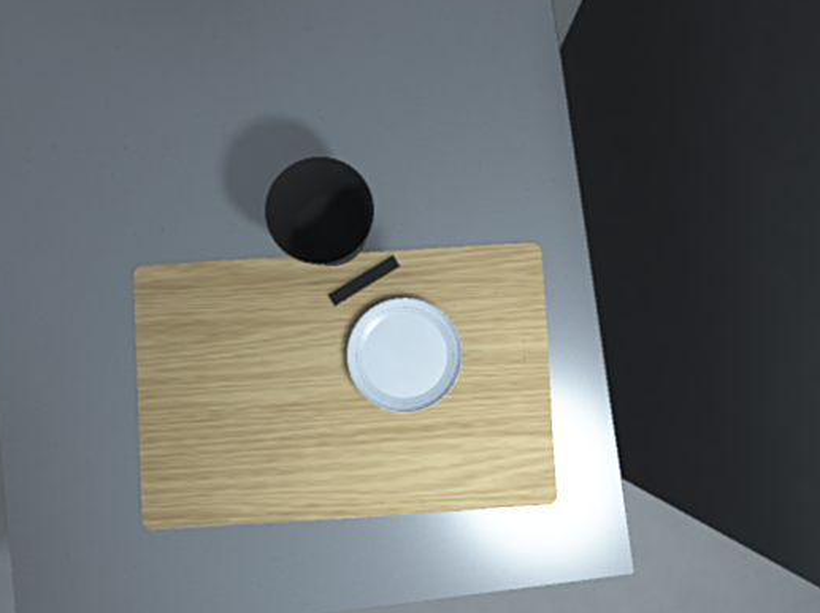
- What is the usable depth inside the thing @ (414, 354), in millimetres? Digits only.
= 15
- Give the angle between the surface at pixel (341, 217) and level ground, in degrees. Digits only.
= 0
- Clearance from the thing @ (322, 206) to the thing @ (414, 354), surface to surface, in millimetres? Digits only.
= 77
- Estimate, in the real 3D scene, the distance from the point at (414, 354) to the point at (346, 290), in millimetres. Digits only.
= 141
